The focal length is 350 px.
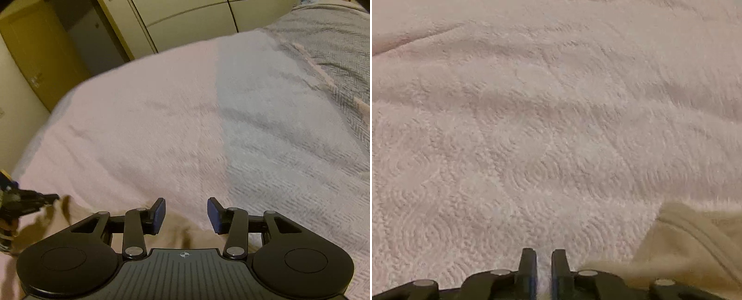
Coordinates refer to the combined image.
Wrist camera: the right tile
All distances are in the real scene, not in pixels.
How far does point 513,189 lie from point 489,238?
0.03 metres

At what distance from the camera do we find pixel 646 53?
0.947 feet

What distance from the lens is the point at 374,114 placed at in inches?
8.69

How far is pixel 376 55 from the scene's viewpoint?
0.27 metres

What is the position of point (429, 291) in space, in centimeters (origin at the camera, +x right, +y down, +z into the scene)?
(-3.5, 3.8, 8.5)

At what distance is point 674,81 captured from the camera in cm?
26.5

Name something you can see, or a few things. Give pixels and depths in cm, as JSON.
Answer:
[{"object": "pink bedspread", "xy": [465, 115], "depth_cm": 22.4}]

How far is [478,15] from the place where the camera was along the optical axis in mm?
316

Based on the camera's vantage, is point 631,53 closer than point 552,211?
No

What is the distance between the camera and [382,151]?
199mm

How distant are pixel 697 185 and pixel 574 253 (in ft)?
0.29

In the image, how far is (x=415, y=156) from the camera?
0.20m

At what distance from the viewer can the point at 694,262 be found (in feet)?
0.48

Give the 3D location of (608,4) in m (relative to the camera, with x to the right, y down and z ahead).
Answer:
(0.056, -0.159, 0.352)

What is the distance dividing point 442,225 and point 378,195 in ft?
0.15

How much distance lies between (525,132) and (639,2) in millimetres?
242

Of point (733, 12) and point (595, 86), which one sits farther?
point (733, 12)
